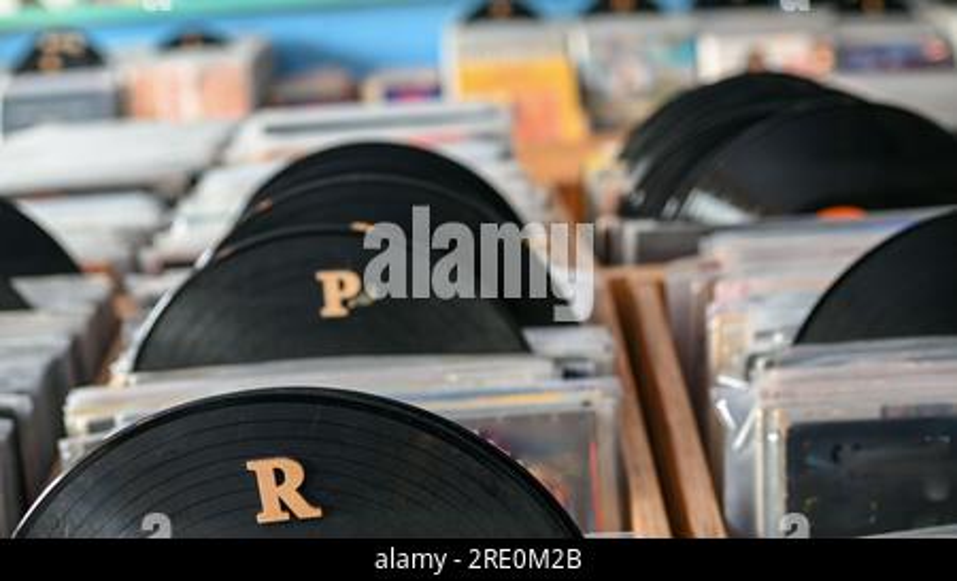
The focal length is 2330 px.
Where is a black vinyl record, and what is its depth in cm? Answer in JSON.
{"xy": [298, 477], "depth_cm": 99.5}
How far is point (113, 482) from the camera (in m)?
1.006
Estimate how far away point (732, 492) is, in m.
1.183
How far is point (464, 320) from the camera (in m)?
1.230
